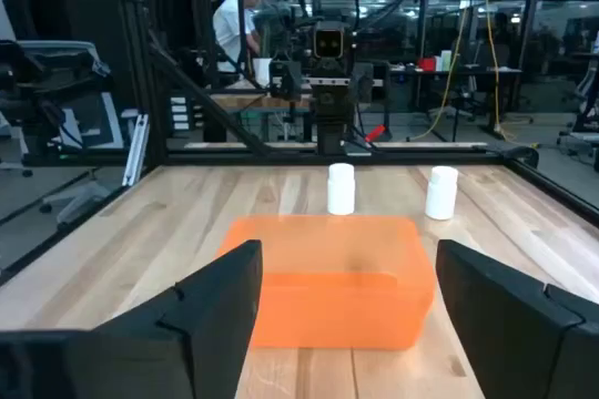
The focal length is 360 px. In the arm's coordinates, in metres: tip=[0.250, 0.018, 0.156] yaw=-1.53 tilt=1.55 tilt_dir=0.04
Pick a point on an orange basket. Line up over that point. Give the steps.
Orange basket: pixel (349, 275)
Going straight down, the gripper lands: below the image
Gap right in the image ≈ 0.011 m
Gap up in the image ≈ 0.246 m
Image right, in the arm's axes = (cos(yaw), sin(yaw)) = (cos(-1.53), sin(-1.53)) = (0.041, -0.999)
Image up, in the arm's axes = (-sin(yaw), cos(yaw)) = (0.999, 0.041)
Move = gap right × image right + gap up × image up = 0.011 × (0.041, -0.999) + 0.246 × (0.999, 0.041) = (0.246, -0.001) m
Goal = tip + move = (0.250, 0.018) + (0.246, -0.001) = (0.496, 0.017) m
Length of the move = √(0.246² + (-0.001)²) = 0.246 m
Lined up already (within 0.02 m)? 0.246 ≥ 0.02, so no
